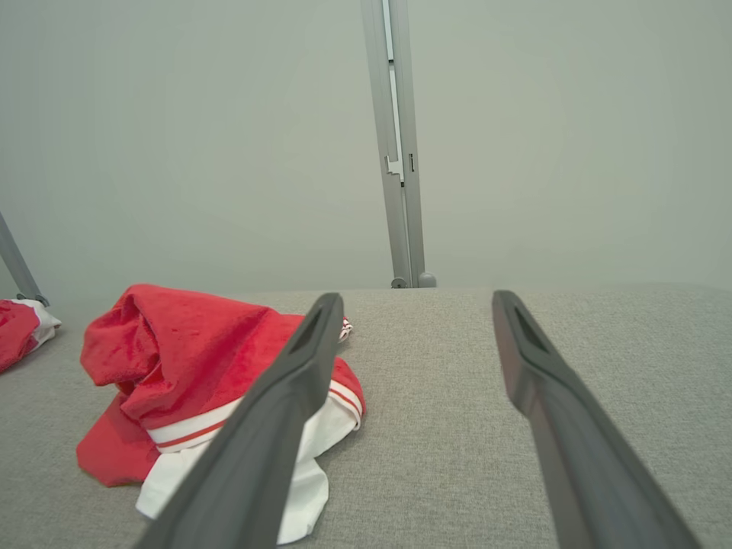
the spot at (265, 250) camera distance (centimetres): 89
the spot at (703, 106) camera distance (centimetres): 59
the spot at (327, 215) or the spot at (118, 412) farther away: spot at (327, 215)
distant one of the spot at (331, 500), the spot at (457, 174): spot at (457, 174)
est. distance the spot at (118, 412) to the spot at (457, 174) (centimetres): 65
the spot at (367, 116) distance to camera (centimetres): 72
